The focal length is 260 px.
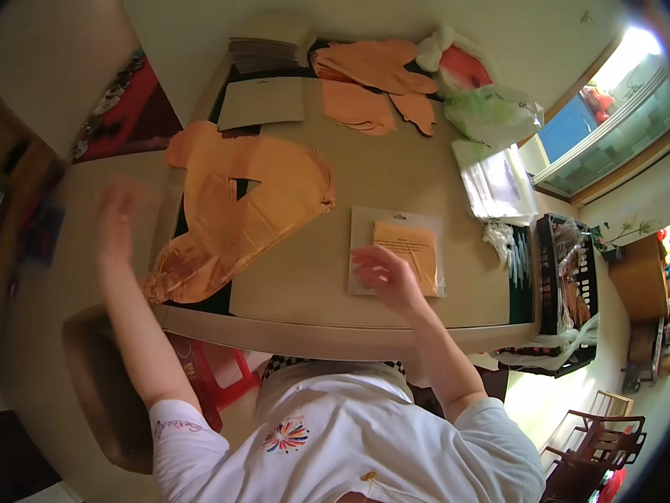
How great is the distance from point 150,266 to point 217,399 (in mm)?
496

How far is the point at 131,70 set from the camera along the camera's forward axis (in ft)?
4.193

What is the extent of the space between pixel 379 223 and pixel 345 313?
0.589 feet

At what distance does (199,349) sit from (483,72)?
1290mm

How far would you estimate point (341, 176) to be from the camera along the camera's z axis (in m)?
0.492

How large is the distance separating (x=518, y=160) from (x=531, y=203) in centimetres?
15.1

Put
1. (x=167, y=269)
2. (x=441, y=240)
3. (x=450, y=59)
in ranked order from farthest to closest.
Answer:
(x=450, y=59) → (x=441, y=240) → (x=167, y=269)

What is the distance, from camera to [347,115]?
0.540 metres

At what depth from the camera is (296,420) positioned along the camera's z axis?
11.30 inches

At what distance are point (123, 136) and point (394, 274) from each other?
1943mm

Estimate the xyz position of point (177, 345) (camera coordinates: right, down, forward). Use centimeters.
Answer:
(-41.1, 25.2, 55.3)

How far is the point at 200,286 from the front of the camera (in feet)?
1.351

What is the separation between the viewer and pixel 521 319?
0.496 m

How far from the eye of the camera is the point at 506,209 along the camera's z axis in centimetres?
52.1

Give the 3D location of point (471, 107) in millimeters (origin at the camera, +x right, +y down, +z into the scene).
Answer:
(358, -364, 518)

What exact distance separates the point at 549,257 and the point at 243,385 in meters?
1.128

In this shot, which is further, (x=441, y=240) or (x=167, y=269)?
(x=441, y=240)

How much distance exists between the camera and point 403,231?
0.485 m

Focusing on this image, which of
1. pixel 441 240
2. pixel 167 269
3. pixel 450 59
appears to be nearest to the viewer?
pixel 167 269

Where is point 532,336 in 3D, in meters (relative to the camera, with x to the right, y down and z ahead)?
(0.534, 0.224, 0.509)

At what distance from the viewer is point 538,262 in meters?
0.540
